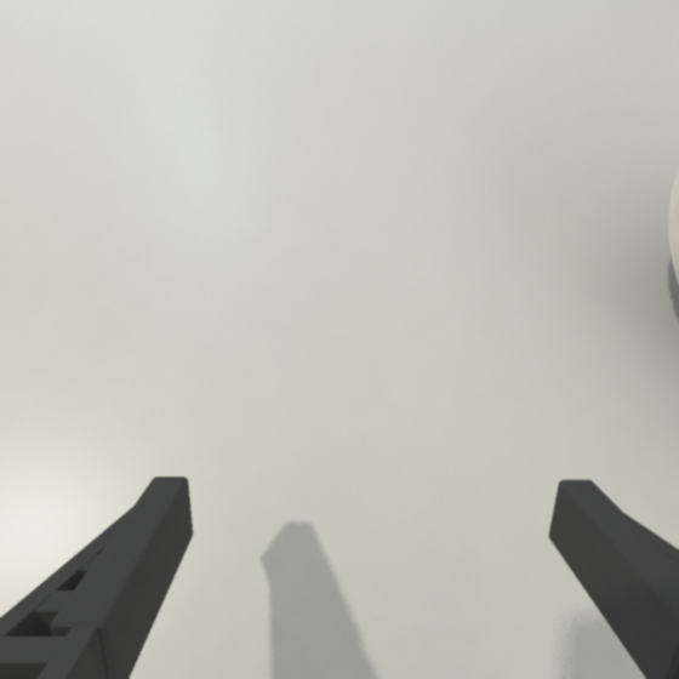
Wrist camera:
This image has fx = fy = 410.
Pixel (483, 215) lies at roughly 19.6 centimeters from the camera.
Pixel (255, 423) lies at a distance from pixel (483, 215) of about 14.4 centimeters.
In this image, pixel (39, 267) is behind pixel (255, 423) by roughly 2.6 centimeters.
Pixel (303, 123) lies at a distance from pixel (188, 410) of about 16.9 centimeters.
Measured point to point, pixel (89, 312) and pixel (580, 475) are 18.2 centimeters apart.
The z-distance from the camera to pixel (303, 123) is 22.3 centimeters.
